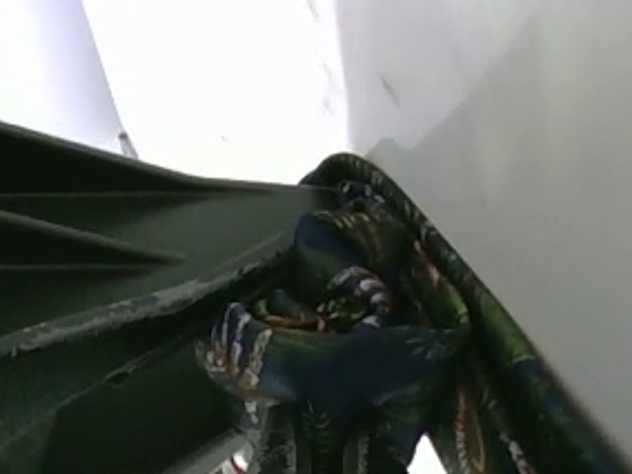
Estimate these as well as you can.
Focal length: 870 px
> Who is nearer to the camera, the surface at (18,419) or the surface at (619,172)?
surface at (619,172)
> camera to the surface at (7,310) distance pls
[m] Round it.
0.14
> what depth is the surface at (61,237) at
[m] Round it.
0.14
> What distance separates the surface at (163,446) from the surface at (18,419), in m? Round it.
0.04
> Distance from camera: which is greater, the surface at (490,192) or the surface at (163,446)?
surface at (163,446)
> How far off is the surface at (374,103) from whoever took this picture, in m? Round it.
0.15
> Find the real distance, not the image one, between the surface at (490,192) and the surface at (619,172). [m] Round it.
0.03
